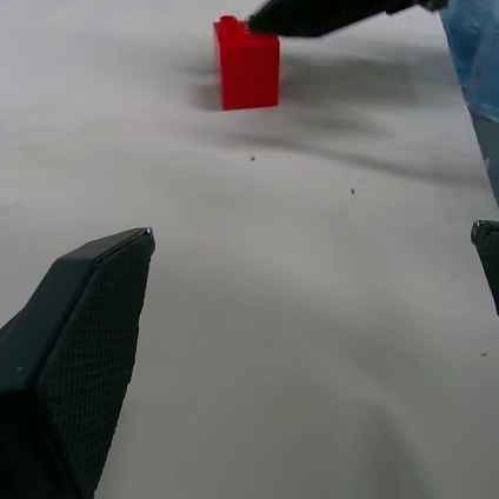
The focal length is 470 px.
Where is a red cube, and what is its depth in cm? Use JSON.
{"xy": [247, 57], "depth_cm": 23.0}
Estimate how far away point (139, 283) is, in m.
0.092
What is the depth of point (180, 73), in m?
0.268
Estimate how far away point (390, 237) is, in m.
0.174
